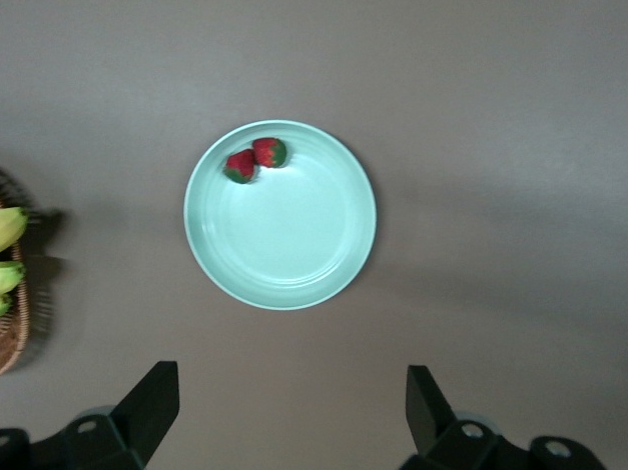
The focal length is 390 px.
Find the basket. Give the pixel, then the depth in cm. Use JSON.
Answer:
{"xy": [7, 341], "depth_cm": 46.9}

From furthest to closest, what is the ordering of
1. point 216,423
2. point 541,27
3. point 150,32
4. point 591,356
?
point 216,423
point 591,356
point 150,32
point 541,27

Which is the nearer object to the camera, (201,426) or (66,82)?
(66,82)

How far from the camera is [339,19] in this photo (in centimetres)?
37.9

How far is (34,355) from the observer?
1.613 feet

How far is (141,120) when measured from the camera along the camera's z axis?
0.42m

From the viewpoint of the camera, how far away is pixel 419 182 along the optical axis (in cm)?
40.5

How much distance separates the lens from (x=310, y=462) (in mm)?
491

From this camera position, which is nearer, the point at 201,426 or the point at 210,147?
the point at 210,147

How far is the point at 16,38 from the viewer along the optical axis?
16.08 inches

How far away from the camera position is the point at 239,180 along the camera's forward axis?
395mm

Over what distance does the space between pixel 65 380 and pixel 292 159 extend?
0.41 meters

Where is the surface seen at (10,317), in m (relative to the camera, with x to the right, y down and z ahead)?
(-0.368, 0.100, 0.469)

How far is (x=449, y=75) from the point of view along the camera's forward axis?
15.01 inches

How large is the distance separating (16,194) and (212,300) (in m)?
0.26

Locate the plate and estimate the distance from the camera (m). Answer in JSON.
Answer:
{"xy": [279, 296], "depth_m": 0.428}

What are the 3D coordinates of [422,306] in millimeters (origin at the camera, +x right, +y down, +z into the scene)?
(121, 80, 433)

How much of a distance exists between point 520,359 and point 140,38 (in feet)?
1.77

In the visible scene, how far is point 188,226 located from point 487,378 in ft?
1.25
